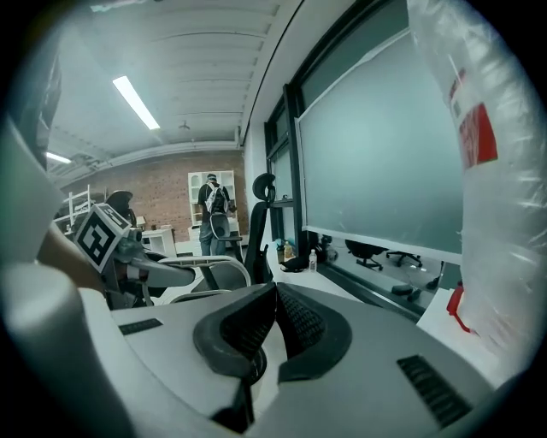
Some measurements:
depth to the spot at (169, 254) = 2.36 metres
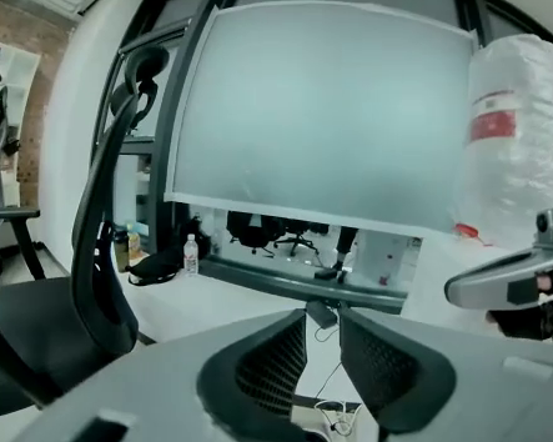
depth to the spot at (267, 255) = 1.08 metres
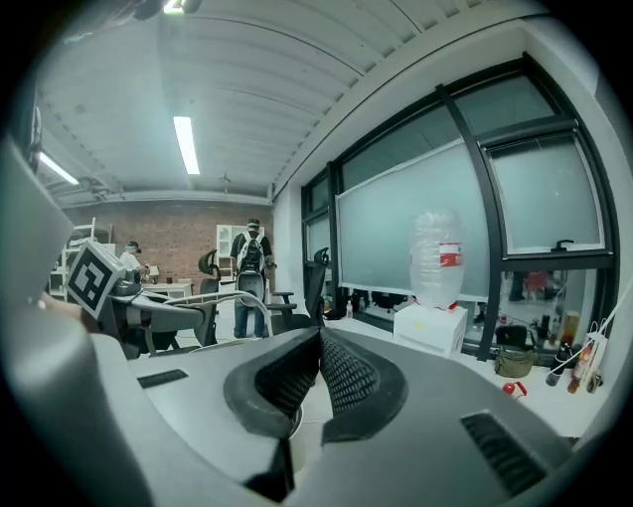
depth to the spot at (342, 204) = 2.02 metres
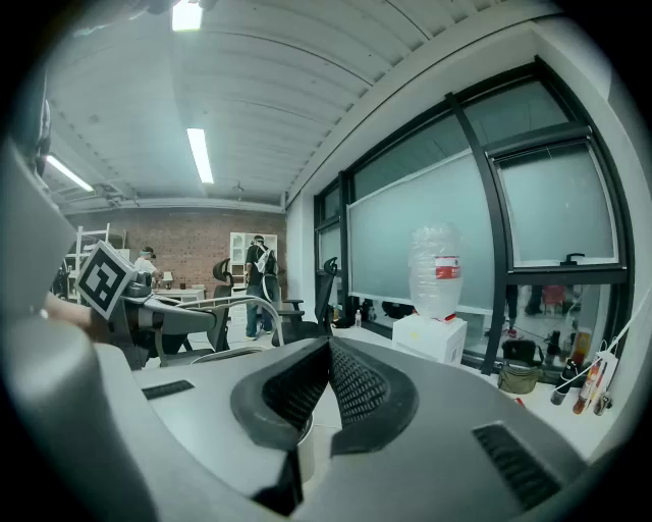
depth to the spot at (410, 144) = 1.31 metres
